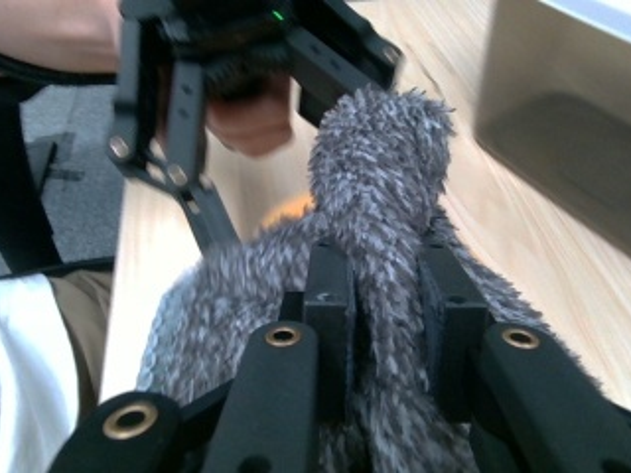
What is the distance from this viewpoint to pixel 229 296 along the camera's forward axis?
0.094 m

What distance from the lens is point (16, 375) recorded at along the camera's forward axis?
279 millimetres

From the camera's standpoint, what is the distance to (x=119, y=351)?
0.762 ft

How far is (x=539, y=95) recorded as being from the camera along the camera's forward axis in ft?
1.166

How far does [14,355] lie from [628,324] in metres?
0.380

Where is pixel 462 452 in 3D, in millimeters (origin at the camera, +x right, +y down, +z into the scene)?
(26, 38, 74)

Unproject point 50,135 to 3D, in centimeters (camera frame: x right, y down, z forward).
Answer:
(-88.2, -33.9, 145.6)

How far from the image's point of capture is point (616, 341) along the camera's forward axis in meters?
0.223

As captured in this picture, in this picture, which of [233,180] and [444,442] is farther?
[233,180]

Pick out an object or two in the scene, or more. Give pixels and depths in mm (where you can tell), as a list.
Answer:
- grey fabric (379, 168): 105 mm
- orange plush (294, 209)

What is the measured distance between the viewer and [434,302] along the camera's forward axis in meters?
0.077

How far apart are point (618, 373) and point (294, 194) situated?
0.216 m

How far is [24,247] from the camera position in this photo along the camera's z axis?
49.5cm

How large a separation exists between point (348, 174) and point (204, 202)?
0.214ft

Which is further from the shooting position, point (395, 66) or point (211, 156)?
point (211, 156)

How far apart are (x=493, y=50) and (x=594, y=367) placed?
0.207 m

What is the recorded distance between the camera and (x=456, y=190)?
0.298 metres

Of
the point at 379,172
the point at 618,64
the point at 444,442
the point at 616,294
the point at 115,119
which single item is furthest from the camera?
the point at 618,64
